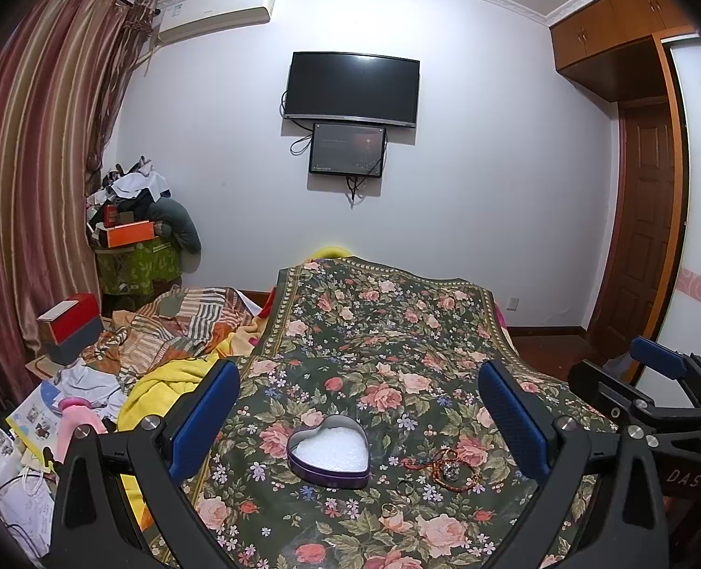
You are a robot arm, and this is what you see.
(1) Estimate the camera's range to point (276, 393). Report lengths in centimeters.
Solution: 40.7 centimeters
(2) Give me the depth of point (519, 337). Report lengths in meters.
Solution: 1.872 meters
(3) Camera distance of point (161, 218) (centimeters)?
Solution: 132.7 centimeters
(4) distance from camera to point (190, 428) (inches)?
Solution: 2.8 inches
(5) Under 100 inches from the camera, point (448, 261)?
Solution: Yes
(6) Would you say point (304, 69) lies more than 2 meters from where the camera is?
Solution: No
